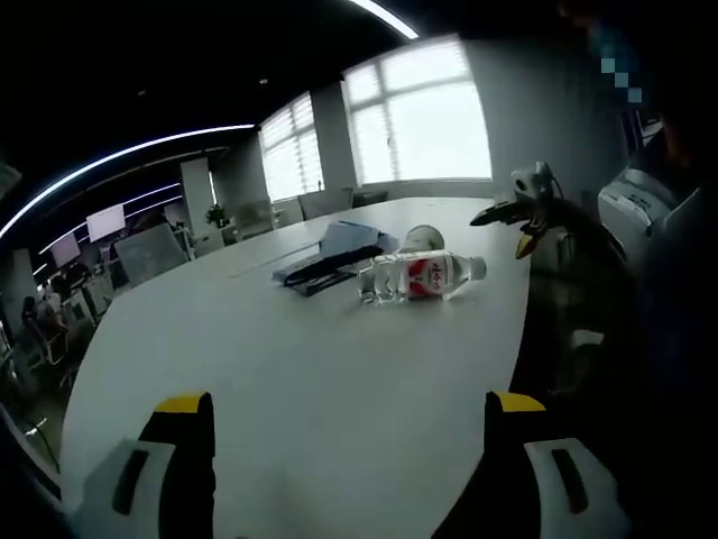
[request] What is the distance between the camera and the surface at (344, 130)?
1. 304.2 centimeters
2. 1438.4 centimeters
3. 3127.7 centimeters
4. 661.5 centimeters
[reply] 1. 304.2 centimeters
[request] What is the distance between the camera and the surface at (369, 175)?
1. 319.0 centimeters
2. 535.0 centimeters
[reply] 1. 319.0 centimeters
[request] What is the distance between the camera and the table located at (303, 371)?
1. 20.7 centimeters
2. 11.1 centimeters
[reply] 1. 20.7 centimeters
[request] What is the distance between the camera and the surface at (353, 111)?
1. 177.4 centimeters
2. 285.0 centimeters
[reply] 2. 285.0 centimeters
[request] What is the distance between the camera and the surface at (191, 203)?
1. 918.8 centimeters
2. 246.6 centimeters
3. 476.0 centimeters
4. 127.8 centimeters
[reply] 3. 476.0 centimeters
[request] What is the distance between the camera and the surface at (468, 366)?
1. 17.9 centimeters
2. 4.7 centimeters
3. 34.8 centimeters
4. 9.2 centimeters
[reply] 1. 17.9 centimeters
